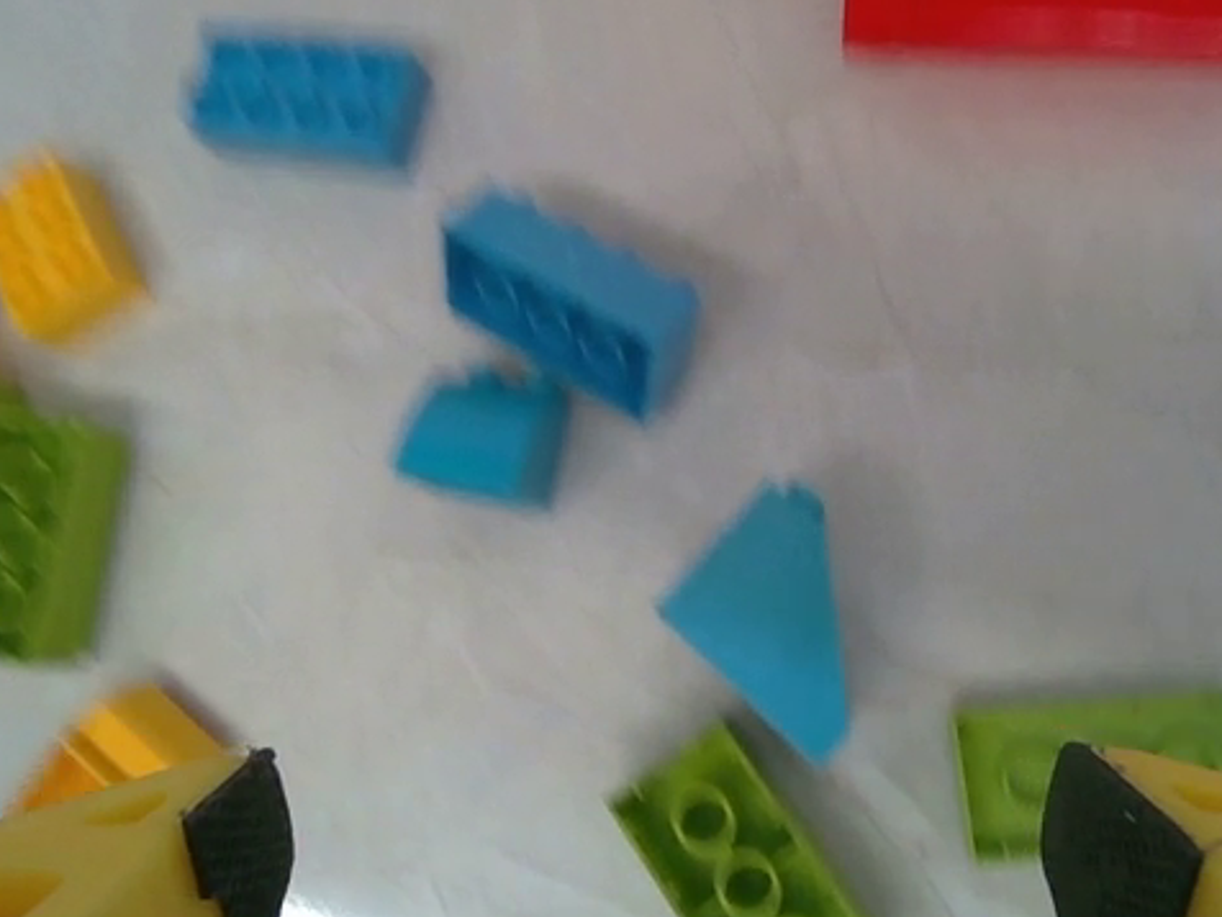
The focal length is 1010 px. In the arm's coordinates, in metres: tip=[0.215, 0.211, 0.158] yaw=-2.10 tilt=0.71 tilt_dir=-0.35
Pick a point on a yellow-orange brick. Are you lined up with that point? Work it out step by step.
Yellow-orange brick: pixel (52, 242)
Going straight down, the gripper lands at: (760, 720)
Error right in the image ~ -0.193 m
Error up in the image ~ 0.132 m
Image right, in the arm's axes = (cos(yaw), sin(yaw)) = (cos(-2.10), sin(-2.10)) = (-0.505, -0.863)
Image up, in the arm's axes = (-sin(yaw), cos(yaw)) = (0.863, -0.505)
Move = error right * image right + error up * image up = -0.193 * (-0.505, -0.863) + 0.132 * (0.863, -0.505) = (0.211, 0.100) m
Goal = tip + move = (0.215, 0.211) + (0.211, 0.100) = (0.426, 0.311) m
Length of the move = sqrt(0.211**2 + 0.100**2) = 0.233 m
Lined up (within 0.02 m)? 0.233 >= 0.02, so no
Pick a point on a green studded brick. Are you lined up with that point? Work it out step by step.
Green studded brick: pixel (29, 576)
Going straight down, the gripper lands at: (760, 720)
Error right in the image ~ -0.189 m
Error up in the image ~ 0.038 m
Image right, in the arm's axes = (cos(yaw), sin(yaw)) = (cos(-2.10), sin(-2.10)) = (-0.505, -0.863)
Image up, in the arm's axes = (-sin(yaw), cos(yaw)) = (0.863, -0.505)
Move = error right * image right + error up * image up = -0.189 * (-0.505, -0.863) + 0.038 * (0.863, -0.505) = (0.128, 0.144) m
Goal = tip + move = (0.215, 0.211) + (0.128, 0.144) = (0.343, 0.355) m
Length of the move = sqrt(0.128**2 + 0.144**2) = 0.193 m
Lined up (within 0.02 m)? 0.193 >= 0.02, so no
